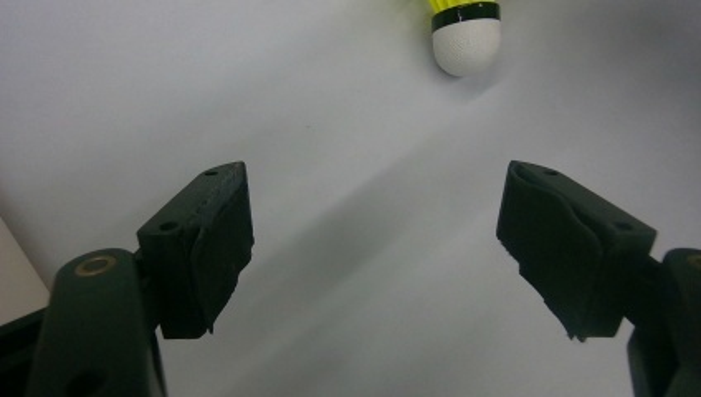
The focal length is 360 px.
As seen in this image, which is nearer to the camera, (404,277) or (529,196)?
(529,196)

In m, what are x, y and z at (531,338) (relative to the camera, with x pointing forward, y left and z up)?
(0.144, -0.074, -0.057)

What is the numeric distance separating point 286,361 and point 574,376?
0.378 feet

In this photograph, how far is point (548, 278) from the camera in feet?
0.270

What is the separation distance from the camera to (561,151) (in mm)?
157

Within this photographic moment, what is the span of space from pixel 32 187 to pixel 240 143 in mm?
78

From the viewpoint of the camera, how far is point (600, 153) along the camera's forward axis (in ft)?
0.521

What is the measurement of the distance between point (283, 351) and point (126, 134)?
0.103 meters

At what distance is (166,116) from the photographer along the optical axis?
14.2 centimetres

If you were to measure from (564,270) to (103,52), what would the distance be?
17.6 cm

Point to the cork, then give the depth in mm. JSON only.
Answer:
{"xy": [463, 37], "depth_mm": 135}

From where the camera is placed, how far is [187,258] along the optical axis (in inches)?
2.71

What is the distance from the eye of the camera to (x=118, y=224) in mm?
134

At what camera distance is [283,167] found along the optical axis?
14.3 cm

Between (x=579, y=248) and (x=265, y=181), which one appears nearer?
(x=579, y=248)

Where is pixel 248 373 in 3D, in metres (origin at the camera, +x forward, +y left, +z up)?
(0.131, 0.037, -0.065)

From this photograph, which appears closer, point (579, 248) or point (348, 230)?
point (579, 248)

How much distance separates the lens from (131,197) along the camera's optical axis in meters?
0.136
